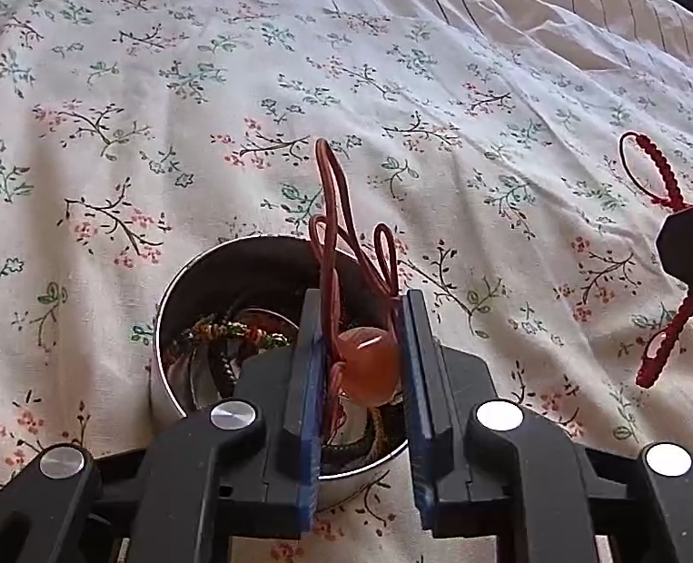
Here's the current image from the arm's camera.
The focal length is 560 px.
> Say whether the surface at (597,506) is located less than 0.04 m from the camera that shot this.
no
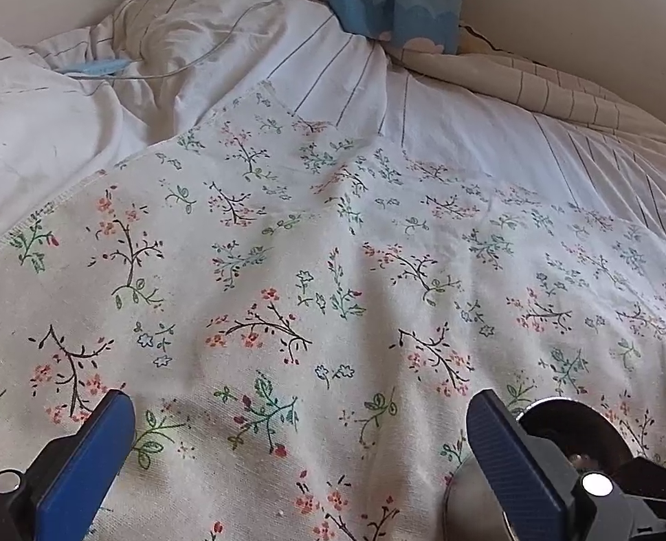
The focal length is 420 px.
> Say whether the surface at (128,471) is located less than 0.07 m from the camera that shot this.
no
